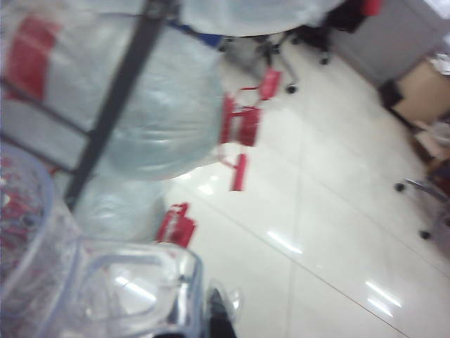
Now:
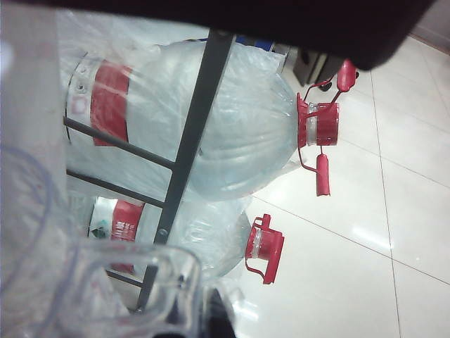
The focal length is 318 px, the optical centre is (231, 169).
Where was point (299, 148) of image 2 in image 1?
[221, 144]
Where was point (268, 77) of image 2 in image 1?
[201, 71]
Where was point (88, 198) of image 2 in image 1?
out of view
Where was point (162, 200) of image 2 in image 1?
[73, 168]
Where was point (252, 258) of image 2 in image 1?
[164, 242]
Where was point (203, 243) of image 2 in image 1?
[114, 220]
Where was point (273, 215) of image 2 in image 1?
[193, 207]
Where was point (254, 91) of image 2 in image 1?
[185, 80]
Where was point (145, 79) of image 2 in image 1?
[73, 42]
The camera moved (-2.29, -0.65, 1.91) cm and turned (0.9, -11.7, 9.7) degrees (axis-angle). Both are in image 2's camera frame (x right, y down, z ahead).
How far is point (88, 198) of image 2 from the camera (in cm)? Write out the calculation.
Match in image 1: out of view, so can't triangulate
Depth by eye ≈ 65.4 cm
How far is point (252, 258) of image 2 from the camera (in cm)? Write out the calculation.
Match in image 1: (164, 242)
Lens distortion: small
Without the rotation = (164, 242) rotated by (-0.9, 11.7, -9.7) degrees = (243, 251)
Disparity in x = 243 − 252 = -9 px, too small to triangulate
Depth by eye ≈ 71.6 cm
